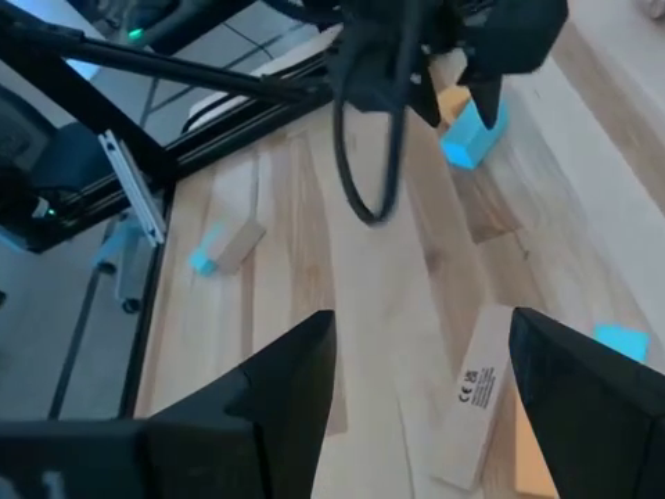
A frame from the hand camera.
the tan block located at (467, 402) or point (173, 338) nearer to camera the tan block located at (467, 402)
Point (53, 452) nearer to the lens than point (154, 225)? (yes/no) yes
What's the straight distance from point (154, 225) over to the tan block located at (467, 402)? Round it. 0.47 m
Does point (72, 276) sit beyond the 1.1 m mark from the camera? (yes/no) yes
Which would the camera see as farther away: point (313, 104) or point (394, 65)? point (313, 104)
How far does the camera sit from point (661, 313)? Round it. 0.26 m
